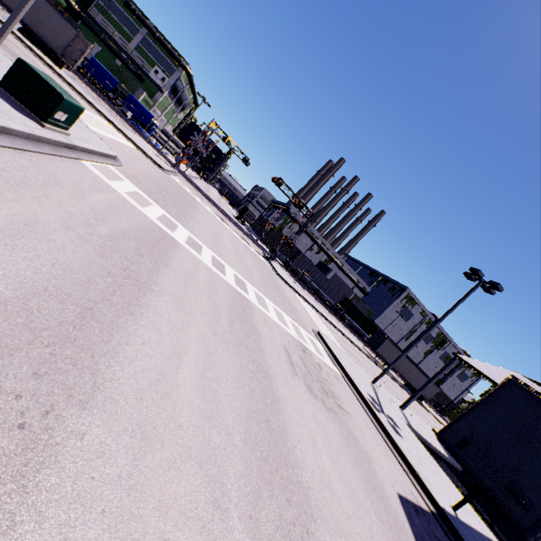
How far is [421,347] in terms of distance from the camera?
68.4 meters

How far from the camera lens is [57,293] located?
12.3 ft

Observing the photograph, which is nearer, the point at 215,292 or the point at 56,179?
the point at 56,179

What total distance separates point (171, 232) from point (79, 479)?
9.33 m

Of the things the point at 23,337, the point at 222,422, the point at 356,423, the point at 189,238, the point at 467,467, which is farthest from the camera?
the point at 189,238

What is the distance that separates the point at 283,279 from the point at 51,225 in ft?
84.5

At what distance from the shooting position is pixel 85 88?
29656mm

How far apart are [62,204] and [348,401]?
11.6 meters

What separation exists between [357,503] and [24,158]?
10.3m

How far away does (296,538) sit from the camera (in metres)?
3.59

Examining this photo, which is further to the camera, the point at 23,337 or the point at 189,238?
the point at 189,238

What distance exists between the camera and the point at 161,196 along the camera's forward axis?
1483 cm

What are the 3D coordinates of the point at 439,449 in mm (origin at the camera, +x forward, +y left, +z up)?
(18047, -11251, -11928)

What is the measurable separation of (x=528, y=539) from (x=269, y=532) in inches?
255

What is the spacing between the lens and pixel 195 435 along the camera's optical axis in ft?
12.0

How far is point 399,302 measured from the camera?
62812 millimetres

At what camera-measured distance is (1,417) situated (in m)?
2.24

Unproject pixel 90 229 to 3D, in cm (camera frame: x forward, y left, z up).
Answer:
(591, 392, 90)

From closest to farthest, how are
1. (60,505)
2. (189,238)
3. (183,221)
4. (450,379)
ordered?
1. (60,505)
2. (189,238)
3. (183,221)
4. (450,379)

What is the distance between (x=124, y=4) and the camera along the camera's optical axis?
46.5m

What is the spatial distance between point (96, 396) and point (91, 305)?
62.2 inches

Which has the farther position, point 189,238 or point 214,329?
point 189,238

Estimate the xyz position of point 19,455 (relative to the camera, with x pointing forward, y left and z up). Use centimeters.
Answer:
(215, 199, -147)
